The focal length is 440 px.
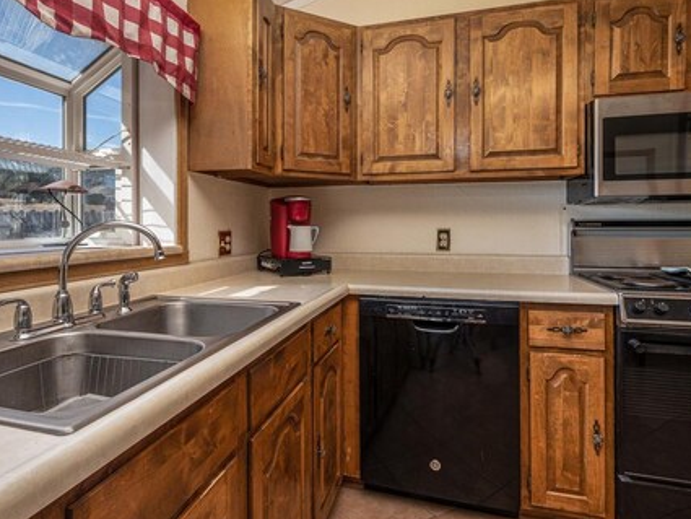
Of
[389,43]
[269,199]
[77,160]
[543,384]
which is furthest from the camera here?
[269,199]

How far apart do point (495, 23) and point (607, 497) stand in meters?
1.92

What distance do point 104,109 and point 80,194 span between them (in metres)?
0.34

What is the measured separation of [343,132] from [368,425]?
1.31 meters

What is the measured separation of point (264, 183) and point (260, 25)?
85 centimetres

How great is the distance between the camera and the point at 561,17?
1850 millimetres

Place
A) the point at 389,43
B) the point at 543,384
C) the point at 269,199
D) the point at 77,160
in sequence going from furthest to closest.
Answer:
the point at 269,199 > the point at 389,43 > the point at 543,384 > the point at 77,160

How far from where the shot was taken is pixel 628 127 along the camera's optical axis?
69.5 inches

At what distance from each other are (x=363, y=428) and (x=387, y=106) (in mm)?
1444

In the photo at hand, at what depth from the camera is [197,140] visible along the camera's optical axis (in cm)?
173

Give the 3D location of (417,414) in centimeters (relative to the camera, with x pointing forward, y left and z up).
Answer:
(181, -28, -61)

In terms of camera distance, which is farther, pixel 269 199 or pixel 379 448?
pixel 269 199

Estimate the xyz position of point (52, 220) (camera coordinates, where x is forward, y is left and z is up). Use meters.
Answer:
(1.44, 1.00, 0.14)

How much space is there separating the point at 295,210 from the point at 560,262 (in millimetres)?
1331

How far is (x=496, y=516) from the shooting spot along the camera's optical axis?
183cm

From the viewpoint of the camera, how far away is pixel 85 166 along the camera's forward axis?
4.82ft

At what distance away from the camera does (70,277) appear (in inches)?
49.3

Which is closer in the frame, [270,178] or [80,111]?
[80,111]

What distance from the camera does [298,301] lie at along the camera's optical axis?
142cm

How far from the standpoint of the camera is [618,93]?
6.02 feet

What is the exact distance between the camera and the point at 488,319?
172 centimetres

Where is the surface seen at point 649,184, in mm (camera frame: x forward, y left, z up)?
(1770, -1183, 300)
